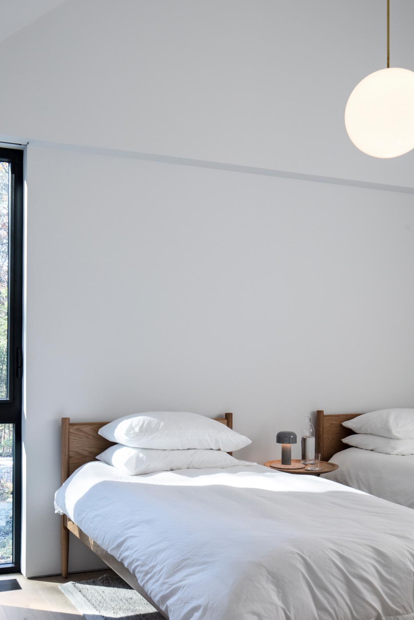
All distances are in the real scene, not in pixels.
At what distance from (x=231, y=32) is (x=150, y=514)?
8.76ft

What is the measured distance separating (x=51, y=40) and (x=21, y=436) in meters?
2.02

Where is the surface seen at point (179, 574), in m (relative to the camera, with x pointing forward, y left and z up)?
(2.16, 0.08, -0.78)

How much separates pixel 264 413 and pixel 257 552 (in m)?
2.04

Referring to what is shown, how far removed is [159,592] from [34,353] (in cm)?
163

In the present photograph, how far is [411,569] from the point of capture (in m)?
2.24

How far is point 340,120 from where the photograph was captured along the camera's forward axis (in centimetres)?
426

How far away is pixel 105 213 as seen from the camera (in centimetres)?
367

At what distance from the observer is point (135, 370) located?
3750 millimetres

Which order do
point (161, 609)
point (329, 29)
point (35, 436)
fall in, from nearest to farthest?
point (161, 609) → point (35, 436) → point (329, 29)

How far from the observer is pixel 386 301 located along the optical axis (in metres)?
4.62

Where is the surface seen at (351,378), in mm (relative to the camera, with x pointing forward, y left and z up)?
(4469, -889, -416)

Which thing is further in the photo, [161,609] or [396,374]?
[396,374]

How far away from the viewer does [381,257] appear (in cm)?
458

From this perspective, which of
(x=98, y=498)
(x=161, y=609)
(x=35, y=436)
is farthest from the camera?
(x=35, y=436)

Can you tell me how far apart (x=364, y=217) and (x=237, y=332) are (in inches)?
47.1

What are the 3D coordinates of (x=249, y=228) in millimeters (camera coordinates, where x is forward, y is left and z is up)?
(4082, -247, 477)

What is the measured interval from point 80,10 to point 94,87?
401 millimetres

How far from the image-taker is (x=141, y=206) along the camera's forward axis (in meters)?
3.76

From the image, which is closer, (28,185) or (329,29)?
(28,185)

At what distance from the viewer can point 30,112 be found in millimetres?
3395

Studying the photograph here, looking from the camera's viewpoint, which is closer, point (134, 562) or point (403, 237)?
point (134, 562)

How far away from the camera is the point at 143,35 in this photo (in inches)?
144
